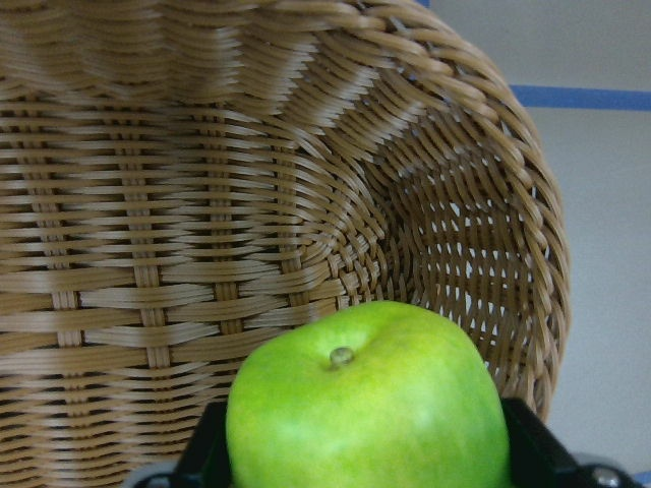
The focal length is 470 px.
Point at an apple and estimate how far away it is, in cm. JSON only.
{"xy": [376, 395], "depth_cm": 12.0}
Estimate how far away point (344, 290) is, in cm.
21.9
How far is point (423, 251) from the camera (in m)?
0.222
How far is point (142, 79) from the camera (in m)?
0.170
